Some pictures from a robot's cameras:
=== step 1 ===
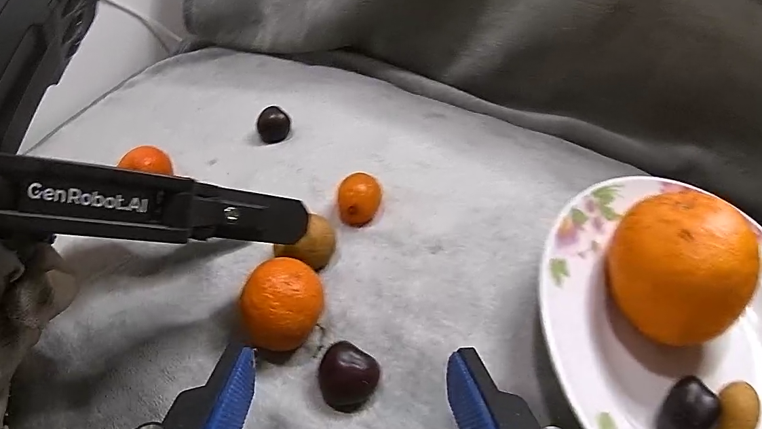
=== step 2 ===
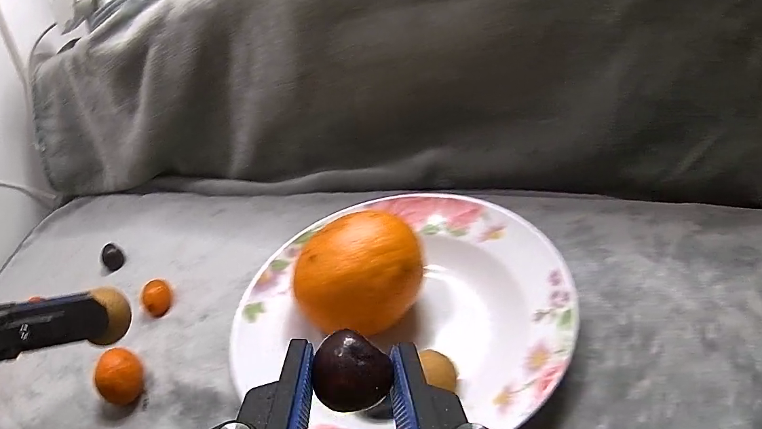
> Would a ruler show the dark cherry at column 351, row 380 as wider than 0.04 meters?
nope
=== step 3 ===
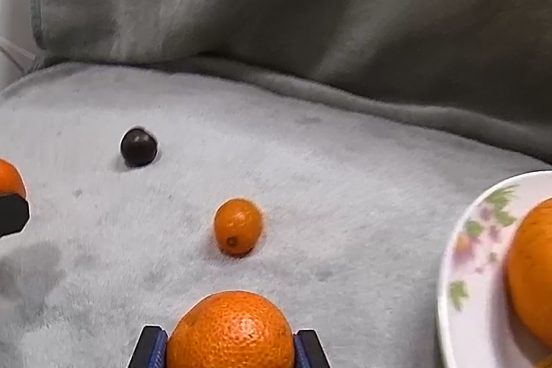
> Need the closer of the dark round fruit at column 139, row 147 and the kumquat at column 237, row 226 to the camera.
the kumquat
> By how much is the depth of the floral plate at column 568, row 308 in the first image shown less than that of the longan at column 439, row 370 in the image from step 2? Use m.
0.034 meters
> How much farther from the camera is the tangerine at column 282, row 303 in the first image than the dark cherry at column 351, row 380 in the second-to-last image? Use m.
0.041 meters
